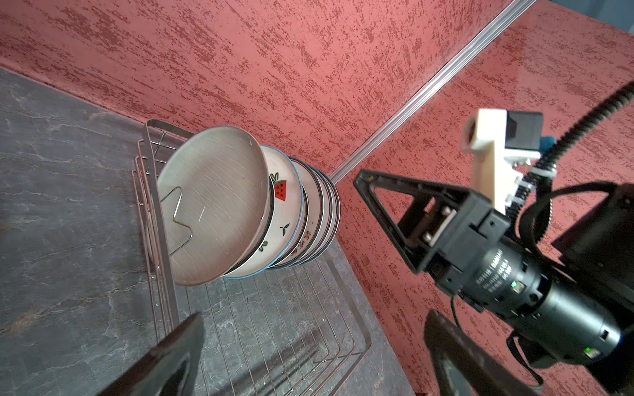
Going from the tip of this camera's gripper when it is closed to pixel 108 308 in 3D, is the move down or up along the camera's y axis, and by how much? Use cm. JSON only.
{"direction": "down", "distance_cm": 6.8}

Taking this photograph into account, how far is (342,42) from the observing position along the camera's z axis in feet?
1.751

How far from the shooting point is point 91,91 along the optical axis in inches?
16.07

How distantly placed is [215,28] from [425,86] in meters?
0.699

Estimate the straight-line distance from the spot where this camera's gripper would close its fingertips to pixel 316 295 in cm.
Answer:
48.0

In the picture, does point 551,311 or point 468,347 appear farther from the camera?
point 551,311

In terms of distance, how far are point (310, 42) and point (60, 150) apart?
0.476 metres

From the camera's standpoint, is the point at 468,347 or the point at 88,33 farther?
the point at 88,33

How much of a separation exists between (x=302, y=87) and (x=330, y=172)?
42.4cm

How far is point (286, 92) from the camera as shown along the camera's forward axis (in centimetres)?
57.2

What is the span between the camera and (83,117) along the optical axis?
0.370 metres

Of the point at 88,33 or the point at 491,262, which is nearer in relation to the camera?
the point at 491,262

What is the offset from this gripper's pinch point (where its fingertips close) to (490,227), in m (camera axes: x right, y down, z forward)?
(0.117, -0.032, 0.053)

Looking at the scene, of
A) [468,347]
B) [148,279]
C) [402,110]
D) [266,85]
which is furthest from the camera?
[402,110]

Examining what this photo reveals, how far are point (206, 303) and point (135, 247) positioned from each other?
12.3 cm

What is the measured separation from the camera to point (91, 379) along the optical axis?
0.700 ft

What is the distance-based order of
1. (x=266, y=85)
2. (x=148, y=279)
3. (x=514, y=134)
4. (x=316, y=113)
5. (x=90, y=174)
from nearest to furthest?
(x=514, y=134) < (x=148, y=279) < (x=90, y=174) < (x=266, y=85) < (x=316, y=113)

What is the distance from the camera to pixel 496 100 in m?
0.693

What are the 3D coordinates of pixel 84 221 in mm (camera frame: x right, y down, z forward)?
(-295, 30, 285)

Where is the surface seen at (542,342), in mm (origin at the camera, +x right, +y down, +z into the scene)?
(162, 97, 158)

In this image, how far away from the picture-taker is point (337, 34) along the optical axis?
51.4 cm

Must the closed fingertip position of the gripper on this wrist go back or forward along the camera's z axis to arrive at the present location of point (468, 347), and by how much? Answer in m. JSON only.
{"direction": "back", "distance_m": 0.023}

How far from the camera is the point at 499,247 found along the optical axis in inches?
6.48

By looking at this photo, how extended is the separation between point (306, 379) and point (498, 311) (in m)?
0.344

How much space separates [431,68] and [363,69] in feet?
0.965

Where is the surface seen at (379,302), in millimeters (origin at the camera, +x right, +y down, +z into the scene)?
(229, 345, 781)

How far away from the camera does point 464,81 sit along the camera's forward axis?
75.6cm
